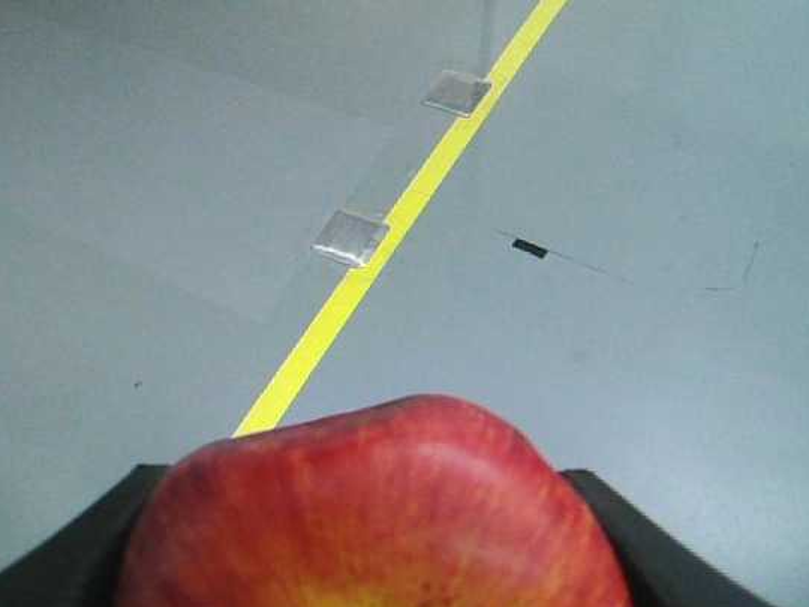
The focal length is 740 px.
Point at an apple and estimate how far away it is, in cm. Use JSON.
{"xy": [388, 561], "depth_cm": 8.8}
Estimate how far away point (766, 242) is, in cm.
131.9
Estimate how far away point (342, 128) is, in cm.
161.5
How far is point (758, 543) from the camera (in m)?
1.05
